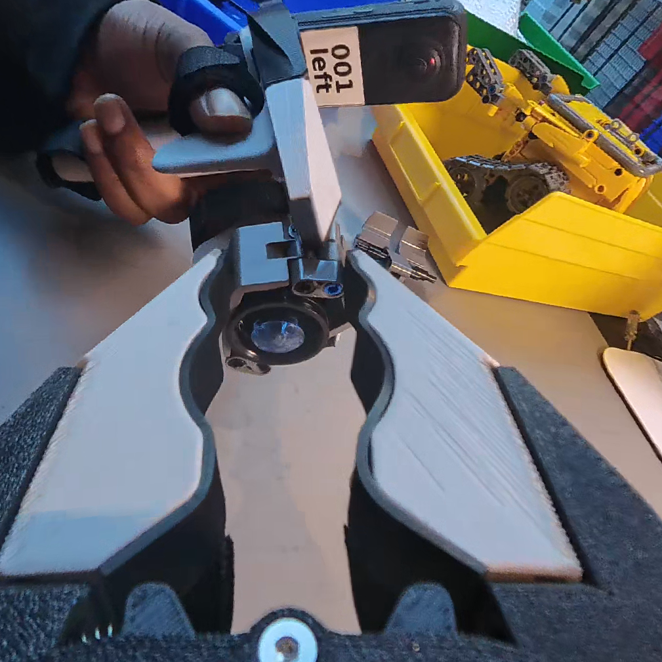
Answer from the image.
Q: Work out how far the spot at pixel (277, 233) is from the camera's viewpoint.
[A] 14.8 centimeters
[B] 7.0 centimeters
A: A
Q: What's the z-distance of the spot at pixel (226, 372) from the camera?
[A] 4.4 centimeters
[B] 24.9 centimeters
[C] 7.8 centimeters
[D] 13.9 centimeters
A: B
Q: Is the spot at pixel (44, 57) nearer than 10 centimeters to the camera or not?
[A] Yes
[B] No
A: B
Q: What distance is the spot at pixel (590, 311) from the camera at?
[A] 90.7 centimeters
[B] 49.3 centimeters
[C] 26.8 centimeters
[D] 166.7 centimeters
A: B
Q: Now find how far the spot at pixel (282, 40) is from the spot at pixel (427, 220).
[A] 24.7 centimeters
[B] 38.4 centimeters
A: A
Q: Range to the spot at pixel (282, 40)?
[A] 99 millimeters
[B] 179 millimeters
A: B
